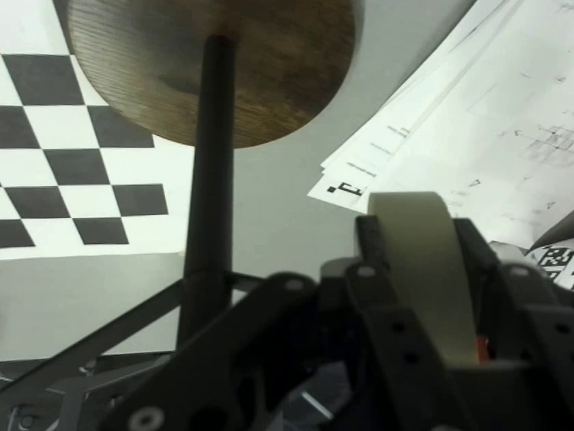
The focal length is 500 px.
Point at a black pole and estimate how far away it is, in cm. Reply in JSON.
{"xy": [205, 302], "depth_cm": 17.7}
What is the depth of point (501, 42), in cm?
33.2
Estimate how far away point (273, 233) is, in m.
0.473
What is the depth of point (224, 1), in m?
0.282
